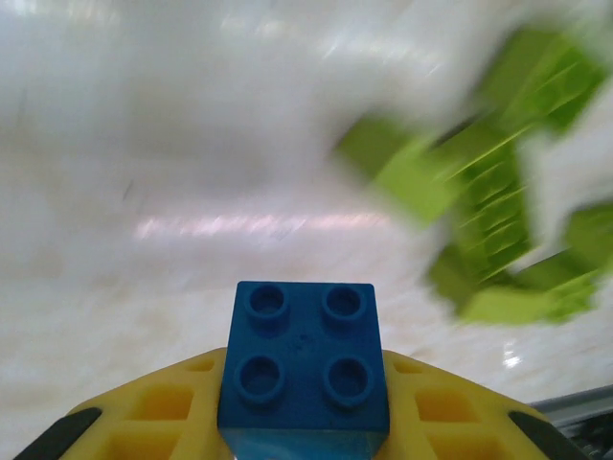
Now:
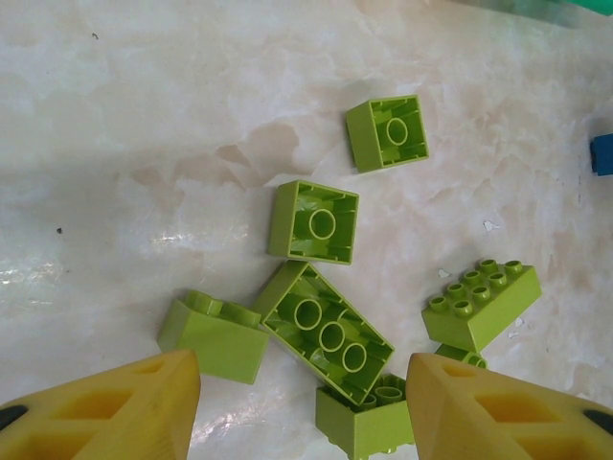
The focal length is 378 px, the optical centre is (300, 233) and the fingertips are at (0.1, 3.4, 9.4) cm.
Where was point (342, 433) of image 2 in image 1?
[453, 296]
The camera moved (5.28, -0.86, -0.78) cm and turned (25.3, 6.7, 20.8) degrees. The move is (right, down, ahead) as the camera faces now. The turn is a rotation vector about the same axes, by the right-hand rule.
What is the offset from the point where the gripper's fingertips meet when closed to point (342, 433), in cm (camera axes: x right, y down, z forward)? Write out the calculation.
Same point in image 1: (453, 296)
Lens distortion: small
Without the rotation = (453, 296) rotated by (-25.3, -6.7, -20.8) degrees = (468, 420)
Disparity in x = 468 - 342 = 126 px
Pixels from centre = 468 - 300 = 168 px
Depth = (focal length * move right - pixels from centre * move ahead) / disparity = (378 * 5.28 - 168 * (-0.78)) / 126 = (1995.84 - (-131.04)) / 126 = 2126.88 / 126 = 16.9 cm
Right of the camera = (x - centre x) * depth / focal length = (342 - 300) * 16.9 / 378 = 1.9 cm
Down from the camera = (y - centre y) * depth / focal length = (433 - 233) * 16.9 / 378 = 8.9 cm
Offset = (right, down, depth) - fingertips = (1.9, 8.9, 16.9) - (0.1, 3.4, 9.4) = (1.8, 5.5, 7.5) cm
Is that point where the fingertips would close? no
